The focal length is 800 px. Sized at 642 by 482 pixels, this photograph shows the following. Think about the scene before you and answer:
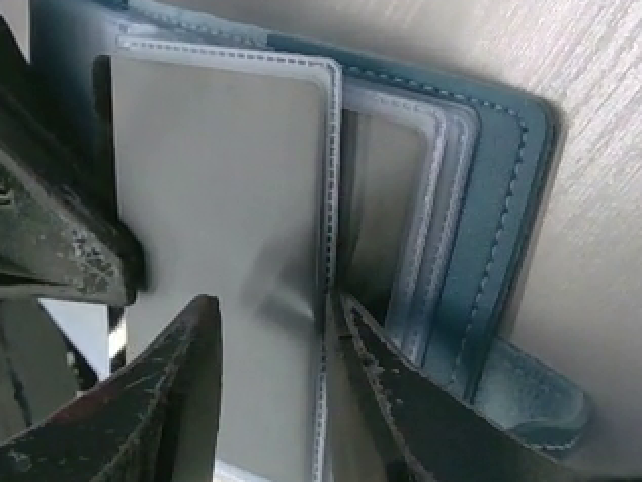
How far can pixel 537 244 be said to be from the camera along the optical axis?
0.130m

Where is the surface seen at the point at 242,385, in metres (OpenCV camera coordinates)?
(-0.017, 0.030, 0.167)

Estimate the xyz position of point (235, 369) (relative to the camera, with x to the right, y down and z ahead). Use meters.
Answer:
(-0.018, 0.027, 0.167)

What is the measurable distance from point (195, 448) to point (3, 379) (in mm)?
306

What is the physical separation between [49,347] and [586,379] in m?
0.263

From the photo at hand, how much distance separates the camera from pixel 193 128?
0.499ft

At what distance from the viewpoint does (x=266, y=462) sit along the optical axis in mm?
171

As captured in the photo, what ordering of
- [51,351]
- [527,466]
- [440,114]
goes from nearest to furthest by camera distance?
[527,466] < [440,114] < [51,351]

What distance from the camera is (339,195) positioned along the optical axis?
0.506 feet

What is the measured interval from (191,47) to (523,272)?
0.073 metres

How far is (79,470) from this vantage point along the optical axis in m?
0.072

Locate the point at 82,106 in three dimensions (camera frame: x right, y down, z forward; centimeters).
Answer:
(-5.5, -3.1, 17.8)

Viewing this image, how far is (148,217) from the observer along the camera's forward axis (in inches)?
6.50

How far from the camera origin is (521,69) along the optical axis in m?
0.130

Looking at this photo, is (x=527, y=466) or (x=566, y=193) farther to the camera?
(x=566, y=193)

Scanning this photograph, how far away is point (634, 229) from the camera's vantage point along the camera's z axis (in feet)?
0.380

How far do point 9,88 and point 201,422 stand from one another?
10.9 cm

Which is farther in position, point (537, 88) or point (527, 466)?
point (537, 88)

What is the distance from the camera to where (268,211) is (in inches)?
5.91

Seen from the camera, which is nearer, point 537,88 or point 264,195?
point 537,88

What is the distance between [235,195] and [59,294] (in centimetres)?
5.2

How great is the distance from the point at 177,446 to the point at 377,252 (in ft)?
0.234

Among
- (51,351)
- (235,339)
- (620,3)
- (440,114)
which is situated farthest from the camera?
(51,351)
